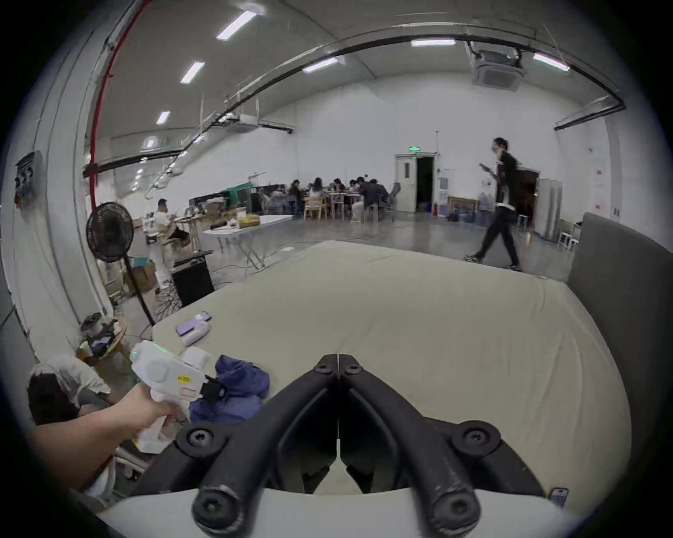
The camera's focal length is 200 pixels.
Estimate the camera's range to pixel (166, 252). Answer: roughly 319 centimeters
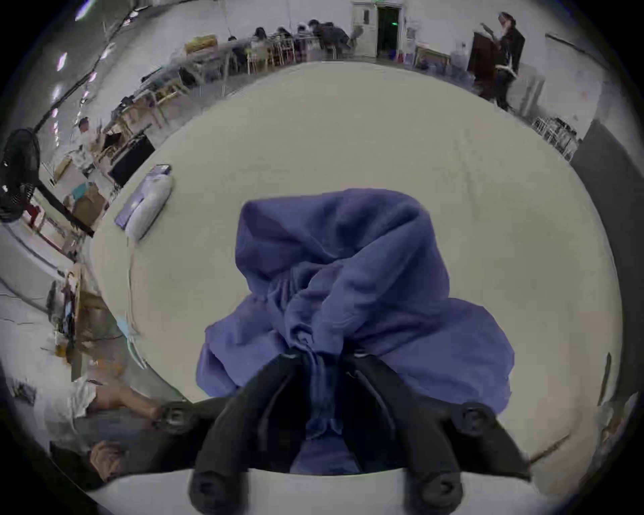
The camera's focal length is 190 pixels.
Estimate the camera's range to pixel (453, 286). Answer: roughly 16 centimeters
